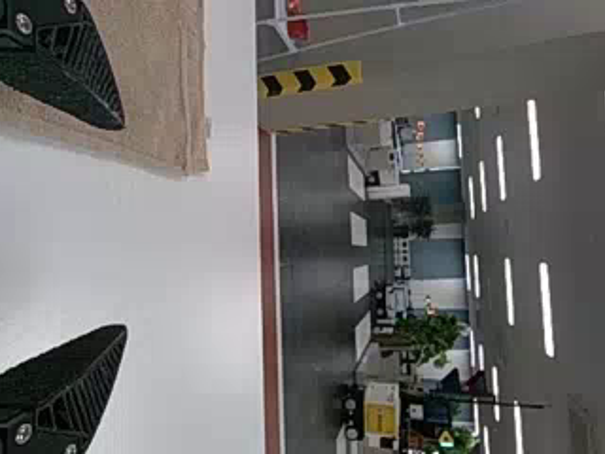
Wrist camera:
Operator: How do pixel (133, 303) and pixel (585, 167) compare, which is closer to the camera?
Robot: pixel (133, 303)
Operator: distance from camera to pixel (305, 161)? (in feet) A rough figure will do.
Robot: 14 feet
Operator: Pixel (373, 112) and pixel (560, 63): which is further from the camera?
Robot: pixel (373, 112)
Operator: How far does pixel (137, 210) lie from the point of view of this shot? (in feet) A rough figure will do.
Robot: 1 foot
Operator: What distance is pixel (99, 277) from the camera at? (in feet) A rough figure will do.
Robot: 1 foot
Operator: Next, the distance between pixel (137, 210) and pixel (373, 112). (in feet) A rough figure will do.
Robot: 8 feet
